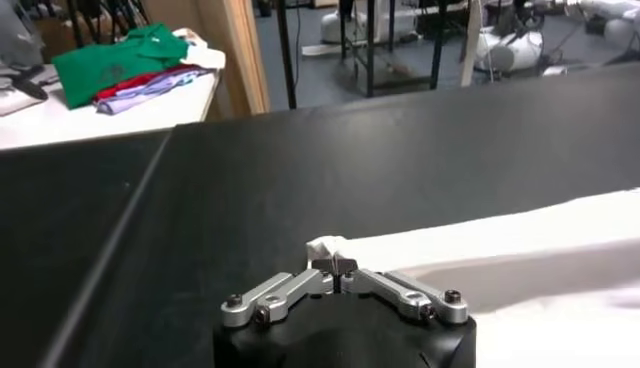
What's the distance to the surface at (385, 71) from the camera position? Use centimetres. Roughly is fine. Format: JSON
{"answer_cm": 289}
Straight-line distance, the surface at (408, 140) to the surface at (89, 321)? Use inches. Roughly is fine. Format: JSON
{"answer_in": 17}
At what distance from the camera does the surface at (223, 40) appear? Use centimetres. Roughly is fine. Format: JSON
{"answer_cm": 95}
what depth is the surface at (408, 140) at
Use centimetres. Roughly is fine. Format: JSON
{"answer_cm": 49}
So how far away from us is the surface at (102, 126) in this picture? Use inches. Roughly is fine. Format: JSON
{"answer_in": 25}
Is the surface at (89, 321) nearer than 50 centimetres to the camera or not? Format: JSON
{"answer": true}
